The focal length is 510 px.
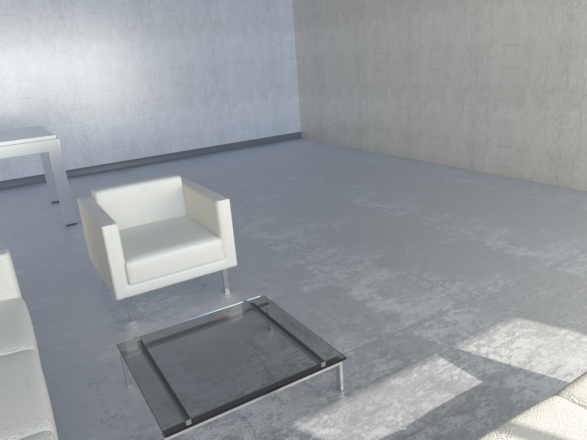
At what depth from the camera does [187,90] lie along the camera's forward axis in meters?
7.50

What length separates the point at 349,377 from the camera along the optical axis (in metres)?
2.28

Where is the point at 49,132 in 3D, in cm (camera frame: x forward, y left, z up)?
(484, 233, 84)

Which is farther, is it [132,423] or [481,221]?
[481,221]

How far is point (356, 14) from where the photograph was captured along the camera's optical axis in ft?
22.3

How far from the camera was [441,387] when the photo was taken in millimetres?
2164

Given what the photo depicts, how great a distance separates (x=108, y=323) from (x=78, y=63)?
4.93m

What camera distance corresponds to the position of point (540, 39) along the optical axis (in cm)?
470

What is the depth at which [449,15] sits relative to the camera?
552 centimetres

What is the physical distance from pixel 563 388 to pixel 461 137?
4560 millimetres

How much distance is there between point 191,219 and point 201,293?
22.2 inches

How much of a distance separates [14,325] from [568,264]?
10.2 feet

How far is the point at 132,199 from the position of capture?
10.9ft

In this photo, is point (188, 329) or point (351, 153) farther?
point (351, 153)

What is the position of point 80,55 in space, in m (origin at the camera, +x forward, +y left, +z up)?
(6.67, 2.79, 2.16)

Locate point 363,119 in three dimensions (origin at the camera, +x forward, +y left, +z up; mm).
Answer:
(7165, -990, 1418)

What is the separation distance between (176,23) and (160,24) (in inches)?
9.2

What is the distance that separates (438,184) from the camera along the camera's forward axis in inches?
207

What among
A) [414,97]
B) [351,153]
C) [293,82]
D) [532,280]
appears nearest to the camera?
[532,280]

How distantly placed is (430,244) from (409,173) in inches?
87.0

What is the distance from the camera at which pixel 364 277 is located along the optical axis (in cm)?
325

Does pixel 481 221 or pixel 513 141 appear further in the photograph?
pixel 513 141

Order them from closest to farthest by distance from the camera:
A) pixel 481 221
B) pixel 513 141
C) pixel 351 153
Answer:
pixel 481 221
pixel 513 141
pixel 351 153
